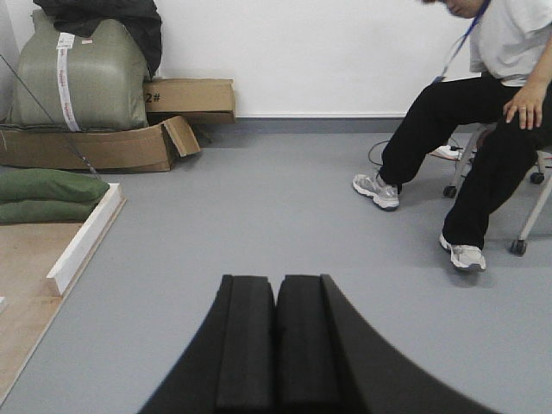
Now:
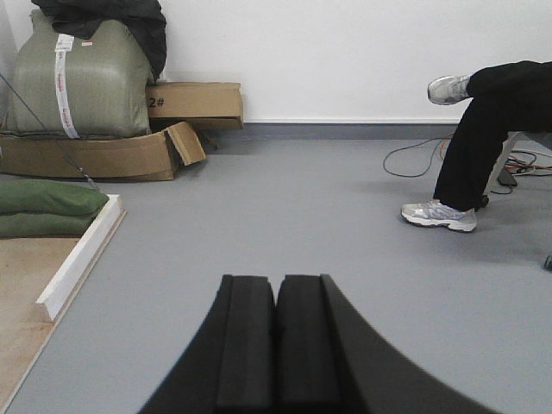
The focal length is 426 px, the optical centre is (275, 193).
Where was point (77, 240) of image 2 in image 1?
[80, 224]
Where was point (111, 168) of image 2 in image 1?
[111, 160]
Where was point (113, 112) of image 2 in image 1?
[112, 106]
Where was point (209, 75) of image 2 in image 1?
[202, 72]
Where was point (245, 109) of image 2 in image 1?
[237, 105]
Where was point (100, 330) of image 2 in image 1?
[106, 303]
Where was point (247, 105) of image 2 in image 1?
[239, 101]
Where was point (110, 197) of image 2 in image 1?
[111, 185]
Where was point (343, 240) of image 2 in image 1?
[329, 223]
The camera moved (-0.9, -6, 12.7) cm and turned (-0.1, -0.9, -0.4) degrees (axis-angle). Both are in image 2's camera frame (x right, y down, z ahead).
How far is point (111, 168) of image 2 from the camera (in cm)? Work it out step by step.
Same point in image 1: (111, 160)
Lens distortion: small
Corrected for the turn = (111, 160) rotated by (0.1, 0.9, 0.4) degrees = (119, 158)
Disparity in y = 158 - 168 = -10 px
Pixels from centre = 158 - 193 = -35 px
Depth = (focal length * move down - pixels from centre * move ahead) / disparity = (426 * (-6) - (-35) * 12.7) / (-10) = (-2556 - (-444.5)) / (-10) = -2111.5 / (-10) = 211.2 cm
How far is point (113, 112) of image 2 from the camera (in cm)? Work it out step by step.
Same point in image 1: (112, 106)
Lens distortion: small
Corrected for the turn = (112, 106) rotated by (0.1, 0.9, 0.4) degrees = (120, 105)
Disparity in x = 120 - 113 = 7 px, too small to triangulate
Depth by eye: about 195.5 cm
